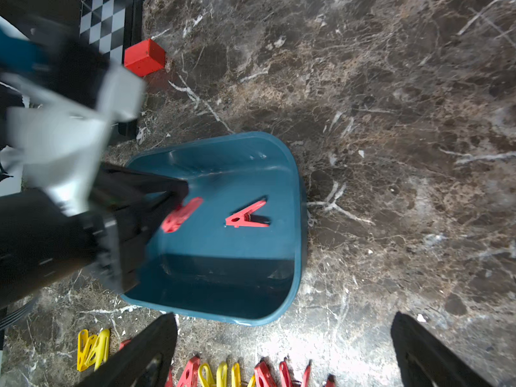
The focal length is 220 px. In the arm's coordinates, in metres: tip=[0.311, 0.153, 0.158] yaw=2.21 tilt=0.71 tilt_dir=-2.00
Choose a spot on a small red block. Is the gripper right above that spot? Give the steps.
Small red block: at (144, 57)
Where the gripper would land: (336, 270)
Gap right in the picture ~ -0.279 m
Gap up in the picture ~ 0.286 m
Picture right, in the arm's axes = (cos(yaw), sin(yaw)) = (cos(2.21), sin(2.21)) = (-0.597, 0.803)
Picture up, in the arm's axes = (-sin(yaw), cos(yaw)) = (-0.803, -0.597)
Move = gap right * picture right + gap up * picture up = -0.279 * (-0.597, 0.803) + 0.286 * (-0.803, -0.597) = (-0.063, -0.395) m
Target = tip + move = (0.311, 0.153) + (-0.063, -0.395) = (0.248, -0.242) m
Distance to move = sqrt((-0.063)**2 + (-0.395)**2) = 0.400 m
Lined up (within 0.02 m)? 0.400 >= 0.02, so no
